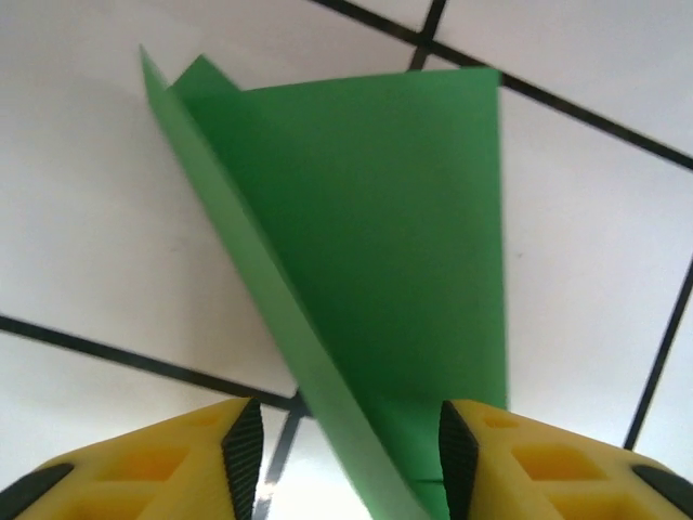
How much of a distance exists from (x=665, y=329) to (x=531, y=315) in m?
0.044

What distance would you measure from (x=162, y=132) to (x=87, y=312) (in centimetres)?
4.7

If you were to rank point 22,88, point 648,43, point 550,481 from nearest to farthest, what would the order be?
point 550,481 → point 22,88 → point 648,43

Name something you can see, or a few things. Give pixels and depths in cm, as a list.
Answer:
- plane (401, 238): 10.8 cm

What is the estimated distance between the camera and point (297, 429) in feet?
0.370

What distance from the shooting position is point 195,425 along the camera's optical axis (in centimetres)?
7.8

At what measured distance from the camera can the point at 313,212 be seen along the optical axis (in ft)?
0.345

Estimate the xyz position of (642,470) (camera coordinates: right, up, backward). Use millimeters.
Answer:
(44, -31, -62)

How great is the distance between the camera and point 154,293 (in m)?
0.105

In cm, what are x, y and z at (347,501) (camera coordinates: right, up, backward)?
(0.1, -6.5, -11.6)

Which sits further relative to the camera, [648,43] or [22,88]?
[648,43]

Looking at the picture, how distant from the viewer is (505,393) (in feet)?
0.394

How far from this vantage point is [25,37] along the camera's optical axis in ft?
0.317

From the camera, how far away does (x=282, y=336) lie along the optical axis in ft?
0.360

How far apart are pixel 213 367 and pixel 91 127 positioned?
0.065 meters

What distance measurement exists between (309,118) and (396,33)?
0.032 meters

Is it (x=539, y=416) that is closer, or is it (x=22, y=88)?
(x=22, y=88)

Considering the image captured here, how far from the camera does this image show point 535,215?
11.7 cm
